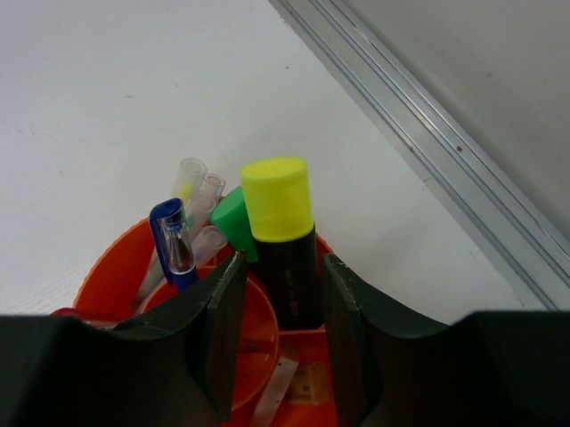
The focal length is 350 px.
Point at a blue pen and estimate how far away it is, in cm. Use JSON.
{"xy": [166, 218], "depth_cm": 13.0}
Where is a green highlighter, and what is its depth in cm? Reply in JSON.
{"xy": [228, 217], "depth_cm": 16.5}
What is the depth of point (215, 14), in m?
0.362
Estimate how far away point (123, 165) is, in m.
0.301
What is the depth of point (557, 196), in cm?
33.6
